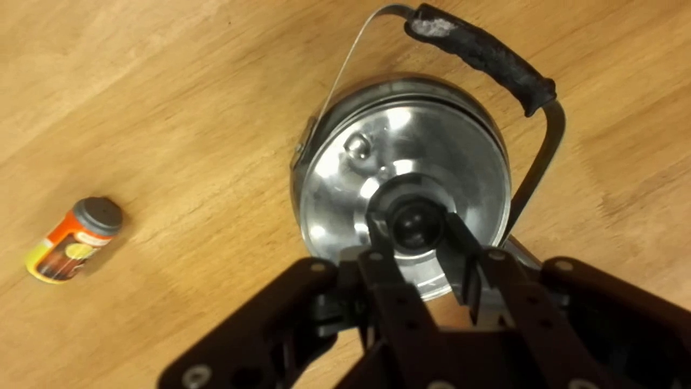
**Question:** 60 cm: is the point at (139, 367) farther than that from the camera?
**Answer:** no

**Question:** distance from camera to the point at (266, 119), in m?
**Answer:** ~0.244 m

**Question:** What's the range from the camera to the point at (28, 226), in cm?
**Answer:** ~25.6 cm

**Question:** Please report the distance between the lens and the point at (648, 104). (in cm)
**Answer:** ~25.6 cm

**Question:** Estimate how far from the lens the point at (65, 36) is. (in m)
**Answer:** ~0.224 m

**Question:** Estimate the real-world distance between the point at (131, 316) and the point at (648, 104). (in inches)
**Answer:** ~14.8 in

